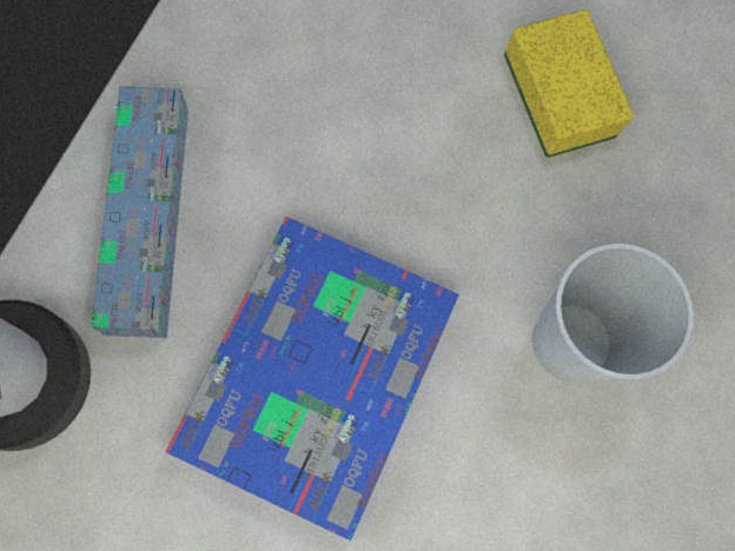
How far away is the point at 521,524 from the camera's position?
0.583m

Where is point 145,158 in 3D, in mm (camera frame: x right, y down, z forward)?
(-163, -86, 600)

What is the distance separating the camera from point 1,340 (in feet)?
1.575

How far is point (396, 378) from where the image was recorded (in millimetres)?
579

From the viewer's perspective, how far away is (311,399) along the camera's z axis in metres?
0.572

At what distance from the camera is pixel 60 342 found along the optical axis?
1.848 ft

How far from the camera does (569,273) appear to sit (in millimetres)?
517

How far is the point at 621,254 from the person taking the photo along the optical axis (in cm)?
53.2

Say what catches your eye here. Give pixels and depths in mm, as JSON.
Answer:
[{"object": "sponge", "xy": [567, 83], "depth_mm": 634}, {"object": "cup", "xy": [614, 317], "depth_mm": 603}, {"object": "box", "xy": [141, 213], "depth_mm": 588}]

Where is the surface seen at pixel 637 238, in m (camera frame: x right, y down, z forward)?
(0.212, -0.029, 0.645)

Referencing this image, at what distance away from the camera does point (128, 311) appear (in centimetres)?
56.9

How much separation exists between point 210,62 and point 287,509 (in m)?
0.357

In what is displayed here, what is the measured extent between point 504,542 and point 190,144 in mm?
383
